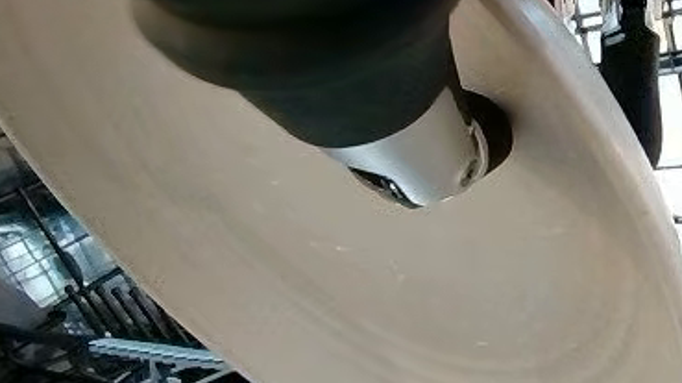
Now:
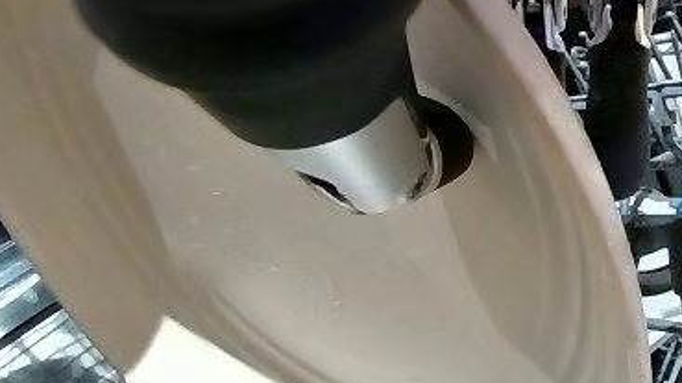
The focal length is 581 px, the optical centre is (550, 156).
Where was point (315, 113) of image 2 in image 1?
on the gripper
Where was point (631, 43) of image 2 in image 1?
moved
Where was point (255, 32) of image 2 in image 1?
on the gripper
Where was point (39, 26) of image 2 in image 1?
out of view
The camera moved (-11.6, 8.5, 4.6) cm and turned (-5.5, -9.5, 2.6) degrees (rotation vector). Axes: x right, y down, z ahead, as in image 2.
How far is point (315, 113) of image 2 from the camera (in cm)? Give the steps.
In image 1: it moves with the camera, so can't triangulate
Depth: about 7.2 cm
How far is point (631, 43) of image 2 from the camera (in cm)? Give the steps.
In image 1: it moved, so can't triangulate
Depth: about 14.4 cm
